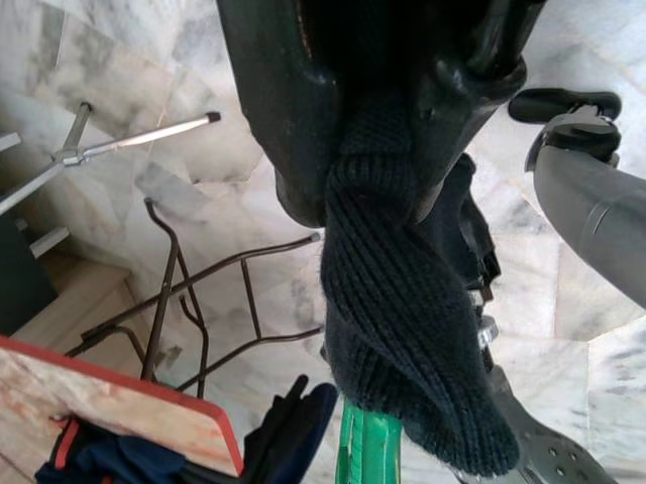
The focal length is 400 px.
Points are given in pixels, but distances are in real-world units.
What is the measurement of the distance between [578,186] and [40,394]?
0.929 meters

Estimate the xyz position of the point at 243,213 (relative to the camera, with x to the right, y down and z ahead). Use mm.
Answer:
(-233, -109, 1220)

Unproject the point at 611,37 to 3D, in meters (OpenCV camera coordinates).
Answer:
(0.499, -0.365, 0.693)

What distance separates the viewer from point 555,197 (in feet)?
1.253

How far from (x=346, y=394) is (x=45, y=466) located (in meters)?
0.890

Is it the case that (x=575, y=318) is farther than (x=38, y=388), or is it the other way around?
(x=575, y=318)

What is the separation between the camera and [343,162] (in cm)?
6.2

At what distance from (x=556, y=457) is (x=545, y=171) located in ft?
0.867

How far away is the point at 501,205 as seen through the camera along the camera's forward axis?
0.937 metres

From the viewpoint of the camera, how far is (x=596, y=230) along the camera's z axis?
0.324 m

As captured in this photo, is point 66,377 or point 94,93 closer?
point 66,377

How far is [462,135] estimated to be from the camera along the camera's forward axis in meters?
0.063

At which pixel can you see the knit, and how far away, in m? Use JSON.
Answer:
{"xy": [394, 334], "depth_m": 0.056}

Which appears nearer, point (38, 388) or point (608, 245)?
point (608, 245)

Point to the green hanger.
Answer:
[363, 448]

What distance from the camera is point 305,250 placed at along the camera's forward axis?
1256 mm

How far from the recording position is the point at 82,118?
1081mm

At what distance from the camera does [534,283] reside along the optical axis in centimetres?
103.3

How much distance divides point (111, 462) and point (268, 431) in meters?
0.285
